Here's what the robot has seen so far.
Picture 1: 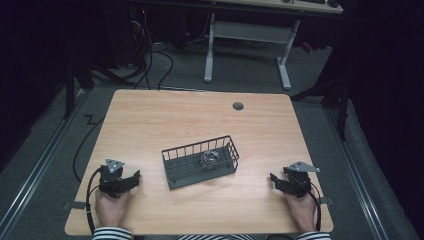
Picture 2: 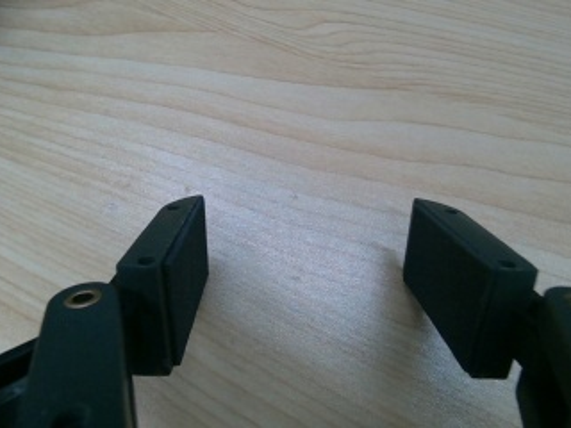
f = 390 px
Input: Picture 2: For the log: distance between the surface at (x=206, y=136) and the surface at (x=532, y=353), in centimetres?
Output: 10.8
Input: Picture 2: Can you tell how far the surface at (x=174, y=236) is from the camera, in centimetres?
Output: 7.4
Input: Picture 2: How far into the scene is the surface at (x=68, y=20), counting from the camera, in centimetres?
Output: 16.0
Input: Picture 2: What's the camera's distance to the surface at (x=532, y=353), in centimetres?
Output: 6.7
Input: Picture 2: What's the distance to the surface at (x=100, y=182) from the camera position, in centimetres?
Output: 12.1
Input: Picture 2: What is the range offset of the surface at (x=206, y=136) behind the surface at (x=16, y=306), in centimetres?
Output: 3.0
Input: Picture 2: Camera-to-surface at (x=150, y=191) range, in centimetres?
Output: 12.1
